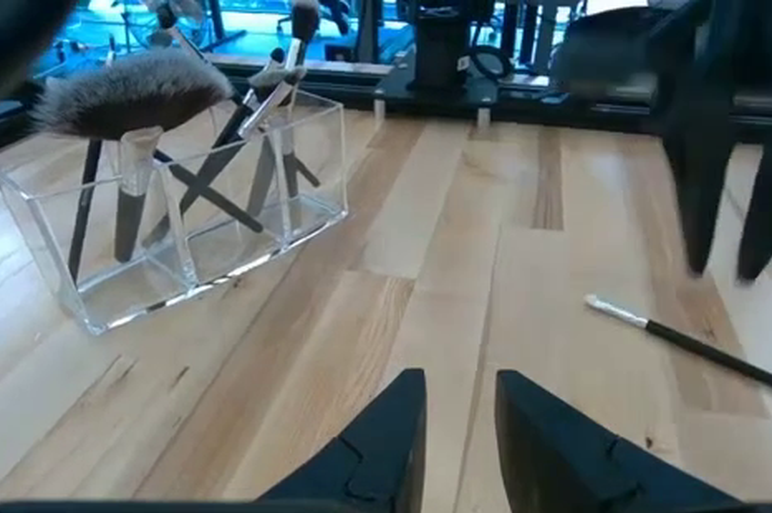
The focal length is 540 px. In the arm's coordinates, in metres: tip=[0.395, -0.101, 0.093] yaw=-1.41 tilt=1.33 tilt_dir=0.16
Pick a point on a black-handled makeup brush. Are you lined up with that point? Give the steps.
Black-handled makeup brush: at (685, 341)
Spot straight below the gripper: below the picture
Offset right in the picture ≈ 0.132 m
Offset up in the picture ≈ 0.143 m
Picture right, in the arm's axes = (cos(yaw), sin(yaw)) = (cos(-1.41), sin(-1.41)) = (0.160, -0.987)
Picture up, in the arm's axes = (-sin(yaw), cos(yaw)) = (0.987, 0.160)
Move = offset right × picture right + offset up × picture up = 0.132 × (0.160, -0.987) + 0.143 × (0.987, 0.160) = (0.162, -0.107) m
Goal = tip + move = (0.395, -0.101) + (0.162, -0.107) = (0.557, -0.208) m
Length of the move = √(0.162² + (-0.107)²) = 0.194 m
Lined up (within 0.02 m)? 0.194 ≥ 0.02, so no
